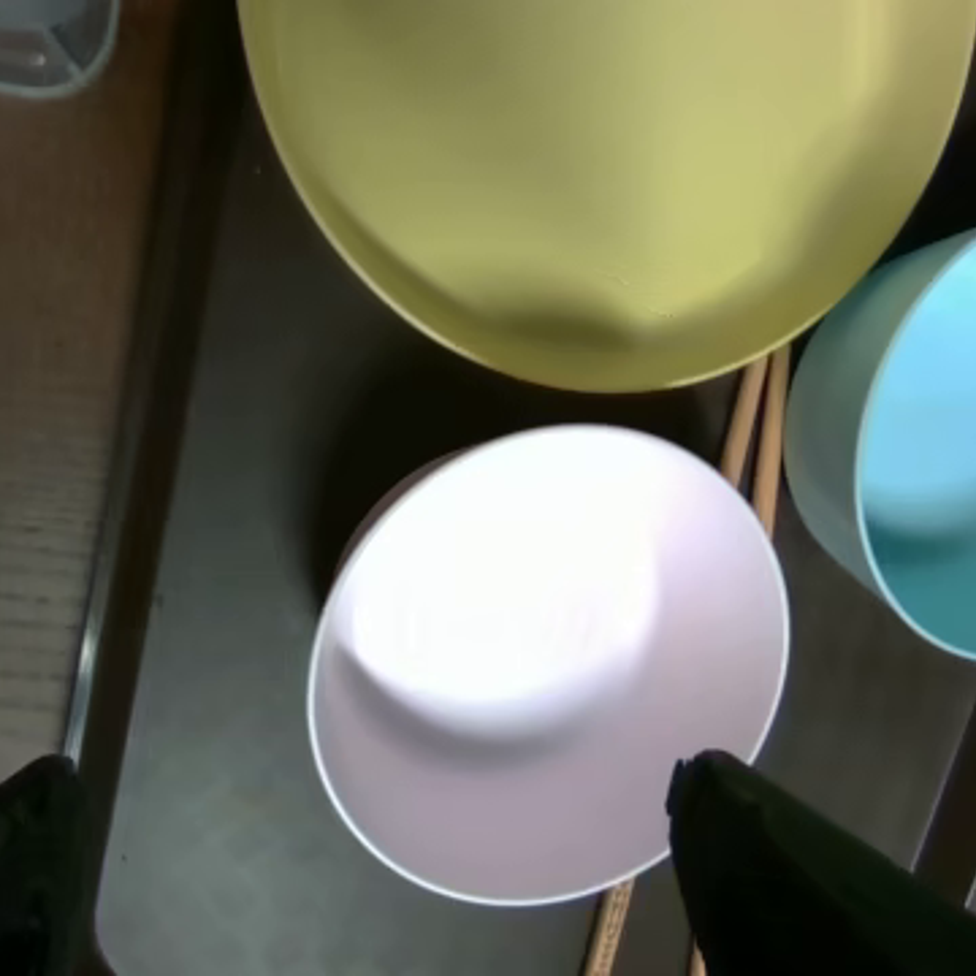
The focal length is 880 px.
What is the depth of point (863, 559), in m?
0.219
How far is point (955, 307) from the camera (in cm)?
26.0
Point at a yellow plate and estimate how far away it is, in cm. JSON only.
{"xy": [614, 177], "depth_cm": 23.0}
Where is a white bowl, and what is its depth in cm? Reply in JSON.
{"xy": [551, 641], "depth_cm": 25.5}
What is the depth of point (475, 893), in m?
0.216
